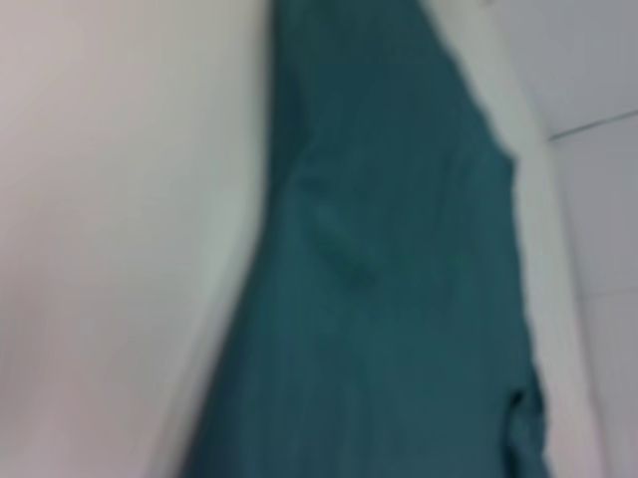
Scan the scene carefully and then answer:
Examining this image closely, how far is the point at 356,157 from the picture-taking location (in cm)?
41.8

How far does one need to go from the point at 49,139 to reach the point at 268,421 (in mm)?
150

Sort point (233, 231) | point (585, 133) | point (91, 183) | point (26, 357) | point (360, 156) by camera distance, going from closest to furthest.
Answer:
1. point (26, 357)
2. point (91, 183)
3. point (233, 231)
4. point (360, 156)
5. point (585, 133)

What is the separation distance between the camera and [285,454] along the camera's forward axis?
11.01 inches

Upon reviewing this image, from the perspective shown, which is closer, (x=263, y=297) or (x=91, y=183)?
(x=91, y=183)

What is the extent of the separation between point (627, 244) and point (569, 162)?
0.23 metres

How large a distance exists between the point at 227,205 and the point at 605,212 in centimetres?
106.0

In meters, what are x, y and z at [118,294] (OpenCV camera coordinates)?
(-0.071, 0.019, 0.222)

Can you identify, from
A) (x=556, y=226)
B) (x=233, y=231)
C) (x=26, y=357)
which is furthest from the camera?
(x=556, y=226)

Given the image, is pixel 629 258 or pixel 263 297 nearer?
pixel 263 297

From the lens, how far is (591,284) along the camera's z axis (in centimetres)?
110.7

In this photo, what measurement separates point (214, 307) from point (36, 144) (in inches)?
3.84

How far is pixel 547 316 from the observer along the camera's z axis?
31.38 inches

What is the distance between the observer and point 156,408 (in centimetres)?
22.5

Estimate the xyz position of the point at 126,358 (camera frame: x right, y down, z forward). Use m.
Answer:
(-0.067, 0.041, 0.219)

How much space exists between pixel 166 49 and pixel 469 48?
595mm

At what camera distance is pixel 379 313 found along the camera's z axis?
39.1 cm

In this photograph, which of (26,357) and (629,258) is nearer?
(26,357)

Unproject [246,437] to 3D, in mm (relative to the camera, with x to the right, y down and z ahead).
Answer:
(-28, 83, 262)

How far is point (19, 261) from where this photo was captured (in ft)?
0.64

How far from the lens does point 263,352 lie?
28.2 centimetres

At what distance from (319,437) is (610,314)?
35.98 inches

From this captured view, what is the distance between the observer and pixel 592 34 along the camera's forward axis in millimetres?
1093
